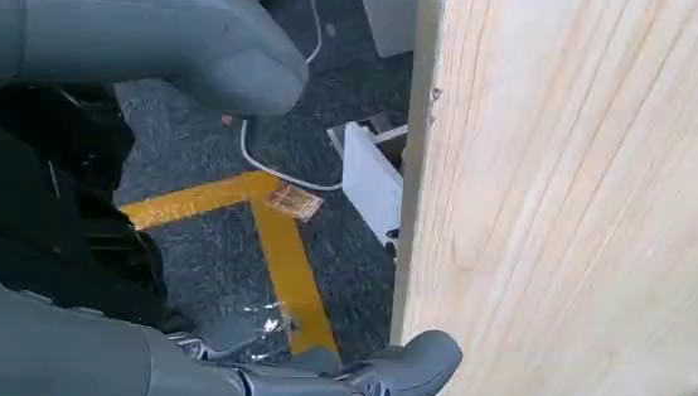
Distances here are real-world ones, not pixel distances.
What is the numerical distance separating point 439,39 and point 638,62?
7.6 cm

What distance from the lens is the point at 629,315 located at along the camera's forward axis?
0.37m

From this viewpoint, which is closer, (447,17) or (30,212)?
(447,17)

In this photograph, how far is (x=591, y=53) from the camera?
0.18 meters

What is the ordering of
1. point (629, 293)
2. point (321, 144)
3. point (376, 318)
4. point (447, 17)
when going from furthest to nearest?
point (321, 144) → point (376, 318) → point (629, 293) → point (447, 17)

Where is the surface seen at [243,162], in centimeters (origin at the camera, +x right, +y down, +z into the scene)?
(-20.6, -6.9, 105.8)

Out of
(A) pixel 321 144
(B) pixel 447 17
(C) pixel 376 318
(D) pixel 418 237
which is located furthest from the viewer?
(A) pixel 321 144

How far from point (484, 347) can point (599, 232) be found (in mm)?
108

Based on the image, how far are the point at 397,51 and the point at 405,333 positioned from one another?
1.15 meters

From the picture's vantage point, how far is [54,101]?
1.297 ft

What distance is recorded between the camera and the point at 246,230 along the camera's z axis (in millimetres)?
934

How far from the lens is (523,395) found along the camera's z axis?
44.5 centimetres

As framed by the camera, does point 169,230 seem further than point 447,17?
Yes

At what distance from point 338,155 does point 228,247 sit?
0.30 m

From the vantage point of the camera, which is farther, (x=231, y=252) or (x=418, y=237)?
(x=231, y=252)

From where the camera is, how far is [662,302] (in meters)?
0.37

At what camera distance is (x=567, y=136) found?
0.20 metres

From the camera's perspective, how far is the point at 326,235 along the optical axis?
3.053 feet

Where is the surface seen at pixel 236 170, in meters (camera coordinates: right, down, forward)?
(-0.218, -0.051, 1.042)

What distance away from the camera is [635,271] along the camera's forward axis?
0.32m

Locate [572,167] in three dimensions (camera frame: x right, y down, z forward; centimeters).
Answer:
(8.7, -1.2, 22.0)

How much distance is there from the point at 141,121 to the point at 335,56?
1.569 ft

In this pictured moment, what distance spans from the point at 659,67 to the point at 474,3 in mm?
83
